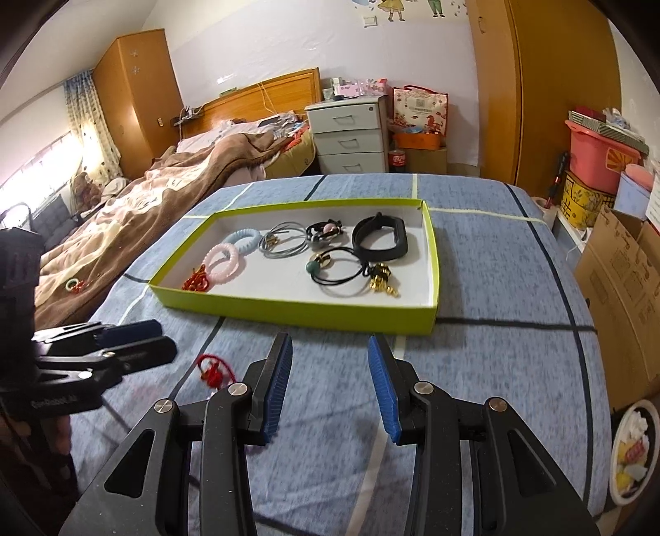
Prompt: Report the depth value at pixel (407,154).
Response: about 1.374 m

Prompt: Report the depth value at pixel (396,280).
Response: about 0.212 m

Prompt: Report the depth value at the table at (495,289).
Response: about 0.183 m

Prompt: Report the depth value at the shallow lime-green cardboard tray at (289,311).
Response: about 0.181 m

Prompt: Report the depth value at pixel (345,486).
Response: about 0.105 m

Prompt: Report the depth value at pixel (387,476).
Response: about 0.105 m

